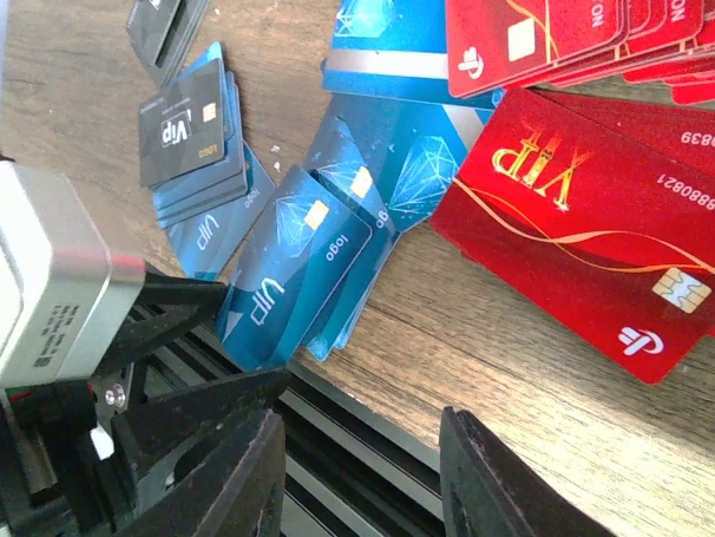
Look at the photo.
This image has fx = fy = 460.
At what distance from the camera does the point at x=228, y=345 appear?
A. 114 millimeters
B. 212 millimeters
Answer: B
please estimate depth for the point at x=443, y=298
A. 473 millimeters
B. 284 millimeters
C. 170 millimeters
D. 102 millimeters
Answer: C
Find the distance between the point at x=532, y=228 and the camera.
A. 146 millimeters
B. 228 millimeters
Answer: A
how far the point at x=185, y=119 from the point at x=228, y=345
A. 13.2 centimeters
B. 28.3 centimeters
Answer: A
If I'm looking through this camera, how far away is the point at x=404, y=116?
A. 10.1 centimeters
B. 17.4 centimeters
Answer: B
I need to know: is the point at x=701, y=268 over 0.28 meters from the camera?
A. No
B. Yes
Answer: A
